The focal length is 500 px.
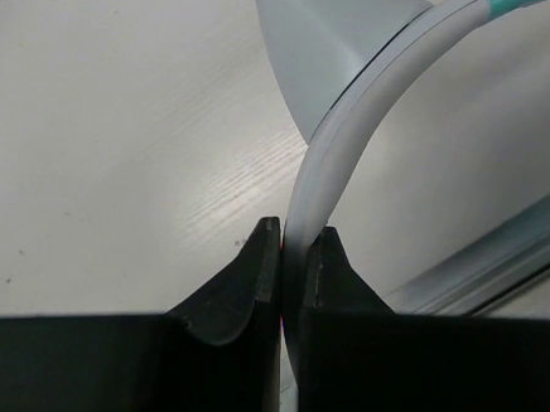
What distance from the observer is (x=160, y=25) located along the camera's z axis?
1.098 feet

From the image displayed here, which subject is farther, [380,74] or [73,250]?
[73,250]

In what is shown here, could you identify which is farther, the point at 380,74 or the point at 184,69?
the point at 184,69

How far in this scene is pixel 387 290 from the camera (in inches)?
12.73

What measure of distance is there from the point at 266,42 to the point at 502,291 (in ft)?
0.794

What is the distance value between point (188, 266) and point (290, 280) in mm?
248

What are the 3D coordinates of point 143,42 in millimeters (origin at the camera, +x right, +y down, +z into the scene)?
(-89, -112, 340)

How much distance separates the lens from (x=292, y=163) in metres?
0.326

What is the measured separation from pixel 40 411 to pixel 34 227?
38.6 centimetres

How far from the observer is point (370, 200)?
317mm

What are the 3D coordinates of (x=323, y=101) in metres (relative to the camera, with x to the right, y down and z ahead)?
(0.013, -0.027, 0.128)

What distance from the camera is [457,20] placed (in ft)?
0.368

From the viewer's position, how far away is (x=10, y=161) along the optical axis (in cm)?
38.0

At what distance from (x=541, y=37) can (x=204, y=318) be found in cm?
28.4

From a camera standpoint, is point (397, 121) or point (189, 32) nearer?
point (397, 121)

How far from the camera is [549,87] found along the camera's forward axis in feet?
0.911

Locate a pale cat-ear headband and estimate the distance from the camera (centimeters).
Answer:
(371, 110), 11.8 centimeters

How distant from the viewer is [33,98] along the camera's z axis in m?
0.368
